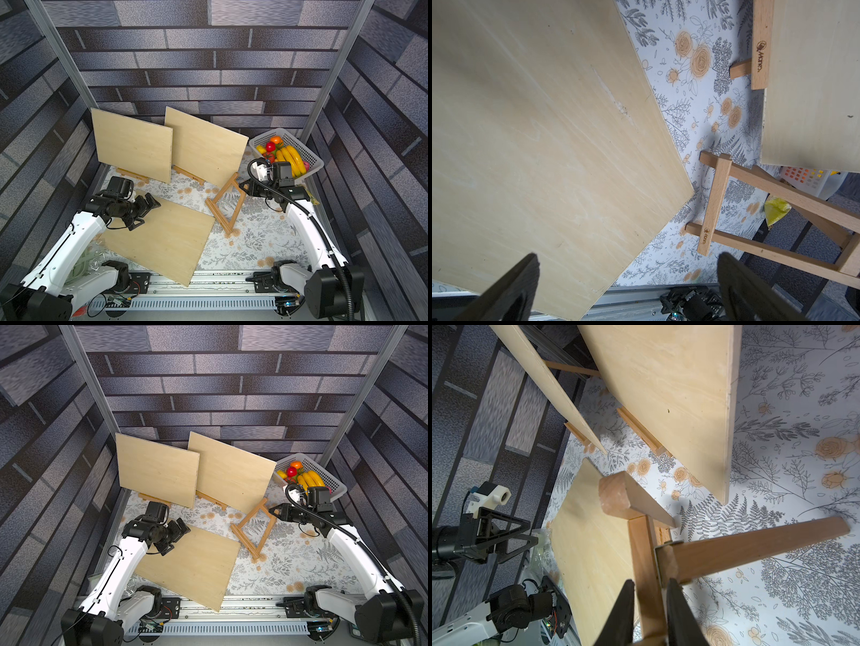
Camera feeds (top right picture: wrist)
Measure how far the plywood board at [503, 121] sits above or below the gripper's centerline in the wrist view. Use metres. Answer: 0.039 up
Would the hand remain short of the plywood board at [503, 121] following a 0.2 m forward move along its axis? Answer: No.
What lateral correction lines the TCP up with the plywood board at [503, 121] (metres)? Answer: 0.113 left
